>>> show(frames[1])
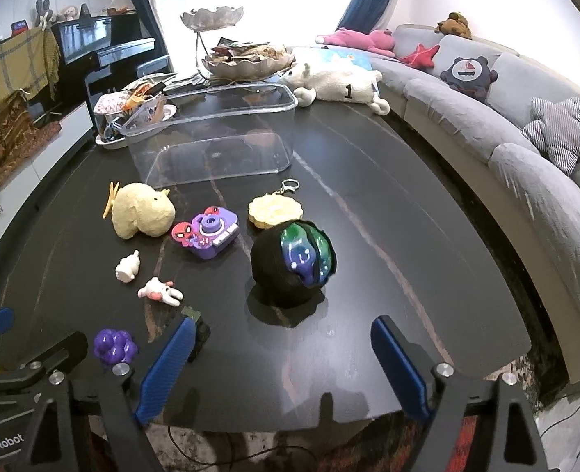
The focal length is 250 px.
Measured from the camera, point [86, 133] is 122.1 cm away.
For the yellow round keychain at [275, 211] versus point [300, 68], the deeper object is point [300, 68].
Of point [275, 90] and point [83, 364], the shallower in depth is point [83, 364].
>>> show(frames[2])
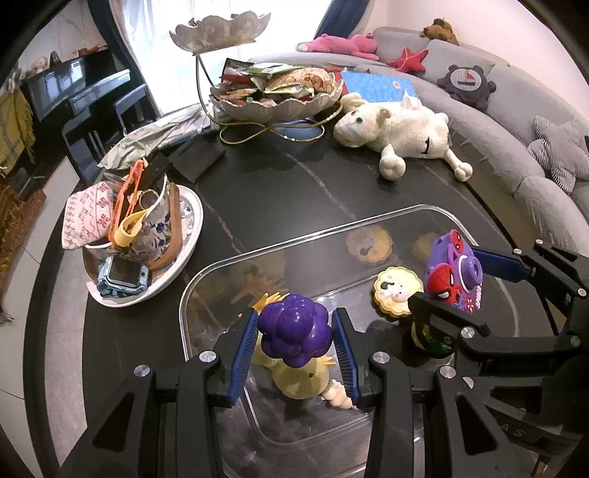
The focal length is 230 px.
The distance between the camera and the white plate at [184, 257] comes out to 24.0 cm.
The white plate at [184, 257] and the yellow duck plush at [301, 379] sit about 18.3 cm from each other.
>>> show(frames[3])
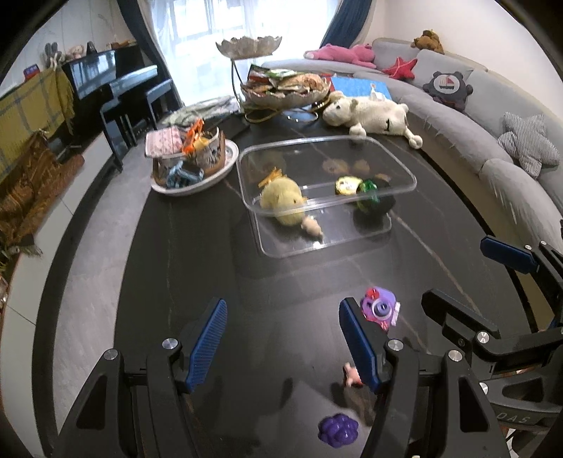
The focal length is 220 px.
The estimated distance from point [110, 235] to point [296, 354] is 120.0 cm.
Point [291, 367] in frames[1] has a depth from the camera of 17.0 cm.
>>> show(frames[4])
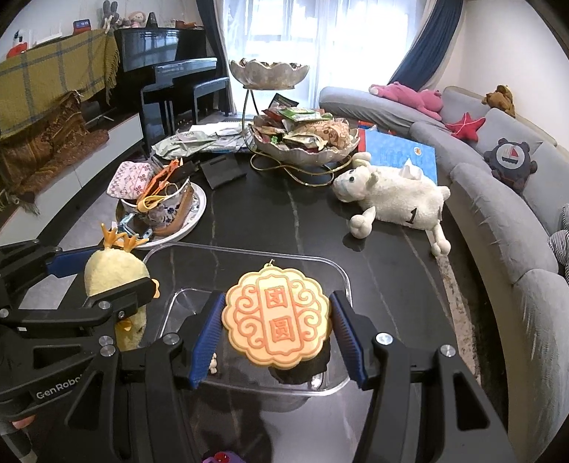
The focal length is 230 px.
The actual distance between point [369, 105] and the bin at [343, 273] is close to 178.1 cm.
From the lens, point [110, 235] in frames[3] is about 92.0 cm away.
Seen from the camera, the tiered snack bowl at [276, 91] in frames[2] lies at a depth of 32.1 cm.
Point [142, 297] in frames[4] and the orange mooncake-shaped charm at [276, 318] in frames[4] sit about 9.0 cm from each other.
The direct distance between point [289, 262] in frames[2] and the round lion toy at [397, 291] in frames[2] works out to 12.2 cm.
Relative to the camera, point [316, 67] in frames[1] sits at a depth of 54.1 cm.
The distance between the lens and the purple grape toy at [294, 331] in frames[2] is 9.6 cm.
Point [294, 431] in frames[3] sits 16.8 cm from the camera.
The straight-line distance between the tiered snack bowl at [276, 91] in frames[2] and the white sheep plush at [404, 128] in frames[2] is 24.3 cm.
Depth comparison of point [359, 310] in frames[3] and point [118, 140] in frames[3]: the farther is point [118, 140] in frames[3].
